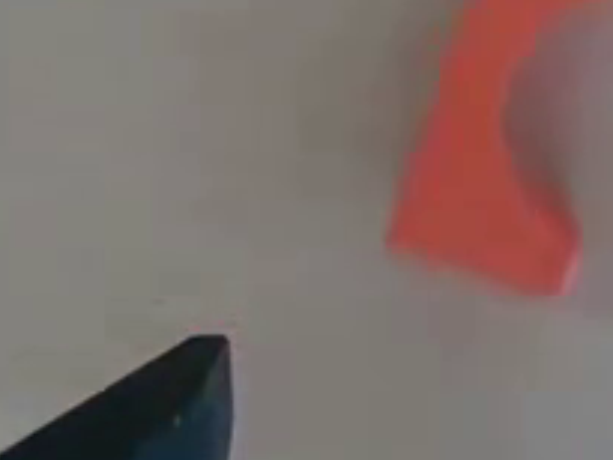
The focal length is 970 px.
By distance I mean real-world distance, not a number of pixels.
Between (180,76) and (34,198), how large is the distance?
1.48 inches

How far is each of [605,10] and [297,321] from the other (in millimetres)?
79

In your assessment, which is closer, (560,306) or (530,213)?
(530,213)

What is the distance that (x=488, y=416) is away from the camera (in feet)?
0.601

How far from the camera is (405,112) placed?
169 mm

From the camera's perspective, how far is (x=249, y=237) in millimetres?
181

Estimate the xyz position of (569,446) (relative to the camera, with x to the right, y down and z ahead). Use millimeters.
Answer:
(50, 41, 182)

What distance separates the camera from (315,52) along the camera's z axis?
0.168 m

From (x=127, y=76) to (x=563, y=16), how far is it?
7.7 cm

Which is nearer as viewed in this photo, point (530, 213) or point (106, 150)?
point (530, 213)

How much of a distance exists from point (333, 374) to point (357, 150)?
0.044 m

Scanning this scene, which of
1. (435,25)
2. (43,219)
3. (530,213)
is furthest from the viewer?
(43,219)

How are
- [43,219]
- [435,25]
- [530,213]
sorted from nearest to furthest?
1. [530,213]
2. [435,25]
3. [43,219]

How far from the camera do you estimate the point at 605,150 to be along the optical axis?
16.4cm

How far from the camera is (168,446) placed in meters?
0.083

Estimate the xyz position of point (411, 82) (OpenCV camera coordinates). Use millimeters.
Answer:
(19, -26, 167)

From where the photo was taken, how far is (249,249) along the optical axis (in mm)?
181

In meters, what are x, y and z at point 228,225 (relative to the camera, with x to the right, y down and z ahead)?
(-0.014, -0.001, 0.181)

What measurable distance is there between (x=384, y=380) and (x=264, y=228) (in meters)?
0.037

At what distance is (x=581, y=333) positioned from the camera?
0.175m

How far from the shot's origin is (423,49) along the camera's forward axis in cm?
16.5

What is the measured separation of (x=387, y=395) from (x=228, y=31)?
0.243 ft
